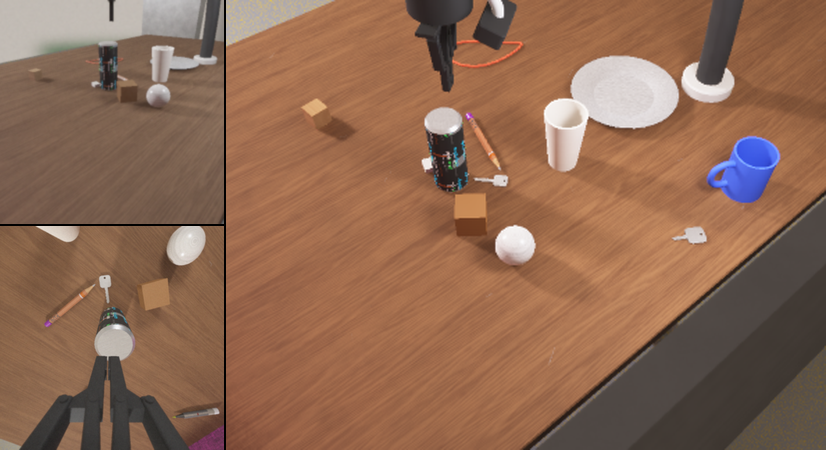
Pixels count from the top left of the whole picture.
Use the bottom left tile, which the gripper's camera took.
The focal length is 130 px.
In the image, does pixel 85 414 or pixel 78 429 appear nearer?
pixel 85 414

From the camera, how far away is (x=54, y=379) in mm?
351

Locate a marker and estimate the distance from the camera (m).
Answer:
[198, 413], 0.397 m

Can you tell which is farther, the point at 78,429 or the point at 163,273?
the point at 78,429

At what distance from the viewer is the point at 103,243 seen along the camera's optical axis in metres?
0.238

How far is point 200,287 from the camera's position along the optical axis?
27.1 cm

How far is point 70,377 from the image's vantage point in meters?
0.351

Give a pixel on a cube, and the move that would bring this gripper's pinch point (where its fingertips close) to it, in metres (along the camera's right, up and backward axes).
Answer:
(153,294), offset (0.077, 0.097, -0.115)

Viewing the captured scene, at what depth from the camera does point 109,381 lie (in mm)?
359

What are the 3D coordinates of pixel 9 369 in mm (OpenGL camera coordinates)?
(-260, -80, -337)

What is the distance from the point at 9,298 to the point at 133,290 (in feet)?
0.833

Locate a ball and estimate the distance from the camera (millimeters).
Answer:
(185, 244), 197 millimeters

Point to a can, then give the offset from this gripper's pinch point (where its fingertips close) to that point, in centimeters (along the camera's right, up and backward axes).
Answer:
[114,335], offset (0.6, 2.3, -4.7)

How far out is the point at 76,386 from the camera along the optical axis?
14.27 inches

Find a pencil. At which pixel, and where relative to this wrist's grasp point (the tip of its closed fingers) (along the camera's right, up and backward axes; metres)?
(68, 306), offset (-0.084, 0.085, -0.153)

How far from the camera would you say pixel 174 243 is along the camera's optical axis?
206 millimetres

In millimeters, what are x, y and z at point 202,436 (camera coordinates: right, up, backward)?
(312, -341, -460)

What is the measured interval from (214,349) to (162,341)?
134 millimetres

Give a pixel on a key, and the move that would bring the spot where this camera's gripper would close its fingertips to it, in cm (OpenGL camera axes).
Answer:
(105,285), offset (-0.8, 12.5, -14.6)

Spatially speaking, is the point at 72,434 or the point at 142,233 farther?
the point at 72,434

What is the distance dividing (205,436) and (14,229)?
755 millimetres

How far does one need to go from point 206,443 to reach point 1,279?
731 millimetres
